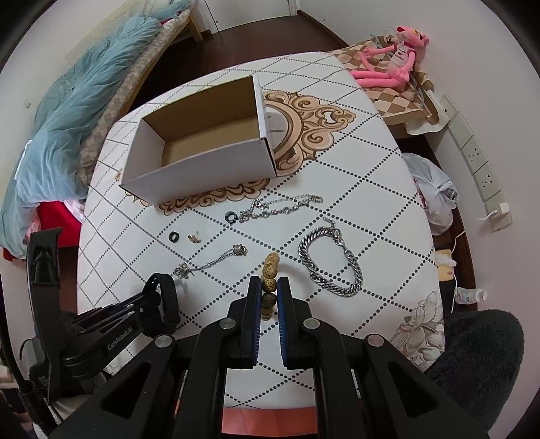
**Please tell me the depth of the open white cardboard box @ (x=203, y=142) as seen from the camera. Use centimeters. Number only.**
27.5

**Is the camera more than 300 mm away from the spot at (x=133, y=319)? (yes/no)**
No

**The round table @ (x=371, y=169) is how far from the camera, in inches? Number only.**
8.6

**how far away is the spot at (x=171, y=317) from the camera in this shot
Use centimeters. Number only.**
19.1

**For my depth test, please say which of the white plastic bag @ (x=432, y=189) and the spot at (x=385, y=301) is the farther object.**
white plastic bag @ (x=432, y=189)

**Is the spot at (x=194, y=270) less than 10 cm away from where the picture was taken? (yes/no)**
No

